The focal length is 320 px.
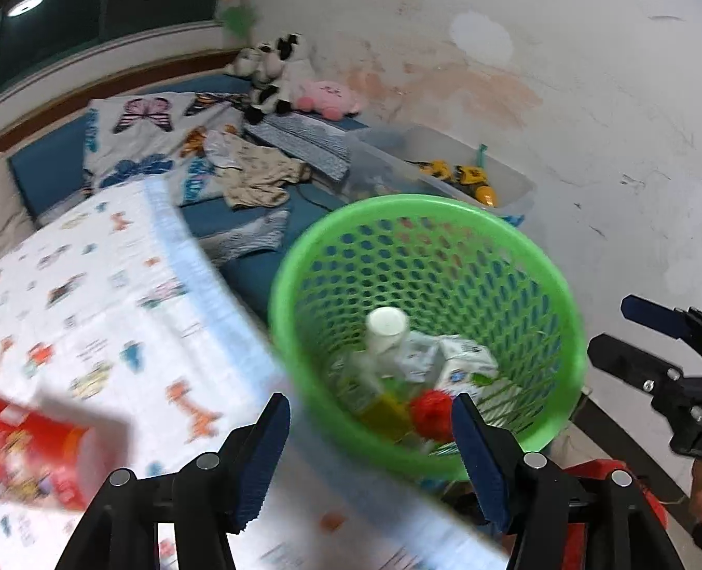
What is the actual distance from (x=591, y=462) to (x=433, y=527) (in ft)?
1.657

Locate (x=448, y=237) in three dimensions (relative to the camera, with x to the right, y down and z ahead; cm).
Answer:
(10.7, -5.5, 34.3)

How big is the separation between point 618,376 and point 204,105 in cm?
124.0

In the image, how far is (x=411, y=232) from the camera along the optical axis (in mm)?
345

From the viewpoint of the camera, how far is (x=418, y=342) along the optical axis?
1.196 feet

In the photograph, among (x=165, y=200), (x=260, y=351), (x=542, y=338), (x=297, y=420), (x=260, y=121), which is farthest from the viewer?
(x=260, y=121)

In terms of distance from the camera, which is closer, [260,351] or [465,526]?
[465,526]

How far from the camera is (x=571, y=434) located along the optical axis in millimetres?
840

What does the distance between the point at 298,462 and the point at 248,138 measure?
1178 millimetres

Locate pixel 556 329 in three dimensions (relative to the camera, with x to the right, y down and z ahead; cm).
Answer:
(19.4, 3.7, 25.5)

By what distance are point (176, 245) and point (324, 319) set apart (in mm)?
181

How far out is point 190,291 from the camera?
0.851ft

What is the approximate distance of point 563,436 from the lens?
83.5 centimetres

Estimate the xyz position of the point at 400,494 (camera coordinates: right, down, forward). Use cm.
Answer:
(2.9, 12.7, 16.3)

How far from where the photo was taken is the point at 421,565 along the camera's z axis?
0.130m

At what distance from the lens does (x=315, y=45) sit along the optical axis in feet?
3.268

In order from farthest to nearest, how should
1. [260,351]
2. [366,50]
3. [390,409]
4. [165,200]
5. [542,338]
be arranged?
[366,50] → [165,200] → [390,409] → [542,338] → [260,351]

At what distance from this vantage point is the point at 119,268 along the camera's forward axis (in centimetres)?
27.0

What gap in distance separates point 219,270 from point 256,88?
853 millimetres

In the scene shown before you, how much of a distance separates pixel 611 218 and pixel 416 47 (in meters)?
0.726

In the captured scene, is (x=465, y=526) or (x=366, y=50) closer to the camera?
(x=465, y=526)

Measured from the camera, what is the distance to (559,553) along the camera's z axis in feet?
0.113

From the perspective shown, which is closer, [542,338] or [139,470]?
[139,470]
